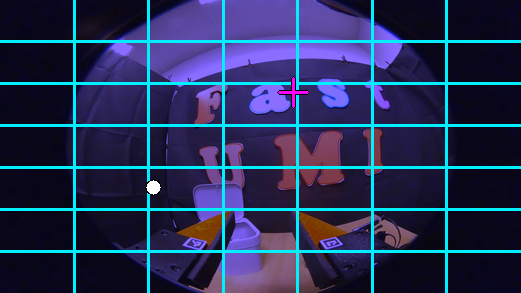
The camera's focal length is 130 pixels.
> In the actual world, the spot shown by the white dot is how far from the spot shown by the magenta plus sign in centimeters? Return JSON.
{"result_cm": 124.6}
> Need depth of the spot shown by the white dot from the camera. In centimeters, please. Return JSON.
{"result_cm": 69.4}
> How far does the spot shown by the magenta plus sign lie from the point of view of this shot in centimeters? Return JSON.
{"result_cm": 73.9}
